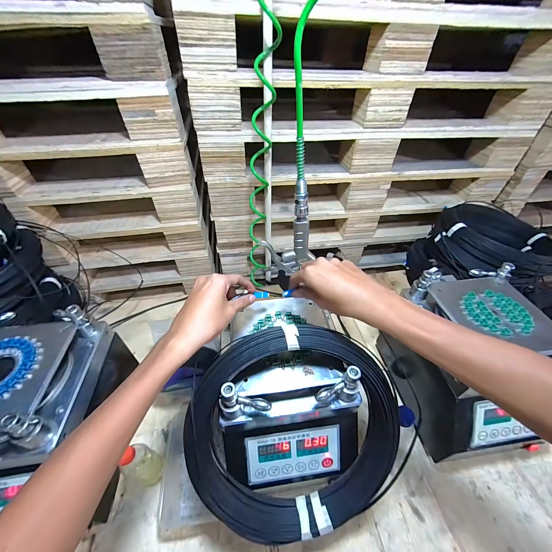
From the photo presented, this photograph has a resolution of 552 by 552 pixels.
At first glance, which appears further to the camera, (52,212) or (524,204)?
(524,204)

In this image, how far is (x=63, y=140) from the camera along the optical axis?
675 mm

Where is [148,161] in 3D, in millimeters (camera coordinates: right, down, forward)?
(-340, -306, 662)

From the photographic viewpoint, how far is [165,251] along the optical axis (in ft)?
2.929

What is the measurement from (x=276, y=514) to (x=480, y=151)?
3.653 feet

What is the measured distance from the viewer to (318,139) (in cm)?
68.4

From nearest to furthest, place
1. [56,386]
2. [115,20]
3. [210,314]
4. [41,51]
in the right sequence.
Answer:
[210,314] < [56,386] < [115,20] < [41,51]

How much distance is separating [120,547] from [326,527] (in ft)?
1.174

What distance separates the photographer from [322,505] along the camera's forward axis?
1.260 feet

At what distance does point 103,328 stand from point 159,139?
18.83 inches

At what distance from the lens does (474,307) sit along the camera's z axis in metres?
0.456

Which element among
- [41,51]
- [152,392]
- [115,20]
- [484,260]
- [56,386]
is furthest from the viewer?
[41,51]

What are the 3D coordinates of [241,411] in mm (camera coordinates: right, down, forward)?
(-51, 199, 366)

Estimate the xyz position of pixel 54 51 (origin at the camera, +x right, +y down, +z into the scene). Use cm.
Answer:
(-80.8, -82.0, 90.8)

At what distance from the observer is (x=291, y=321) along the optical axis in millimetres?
443

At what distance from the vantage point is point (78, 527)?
222mm

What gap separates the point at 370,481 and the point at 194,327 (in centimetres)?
35.7

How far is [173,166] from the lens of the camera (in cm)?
67.6

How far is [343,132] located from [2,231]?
0.864 m

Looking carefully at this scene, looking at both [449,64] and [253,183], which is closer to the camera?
[253,183]

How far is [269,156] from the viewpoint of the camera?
0.636m

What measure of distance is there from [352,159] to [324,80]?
219mm

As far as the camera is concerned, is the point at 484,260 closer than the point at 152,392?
No
